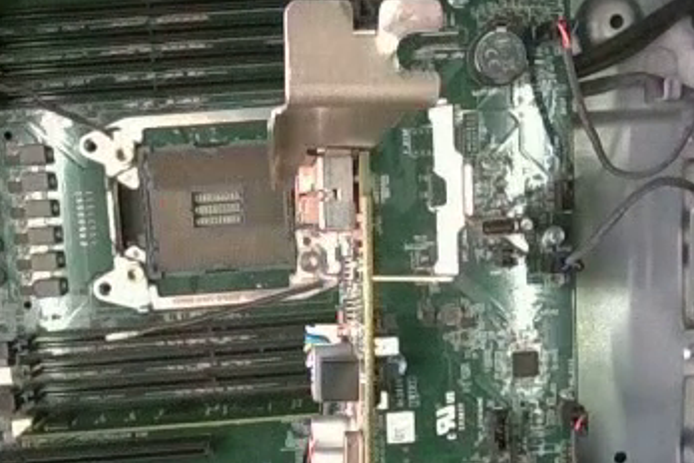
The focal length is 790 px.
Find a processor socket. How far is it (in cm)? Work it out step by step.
Location: (214, 210)
Edge pixels: (198, 111), (213, 308)
Size in pixels = √((213 - 198)² + (308 - 111)²) = 198 px
Real size ≈ 7.7 cm
Distance from the camera = focal length · real size / size in pixels = 790 · 7.7 / 198 = 30.7 cm
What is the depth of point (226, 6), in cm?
29.9
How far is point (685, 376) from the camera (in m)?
0.344
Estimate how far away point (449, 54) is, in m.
0.306
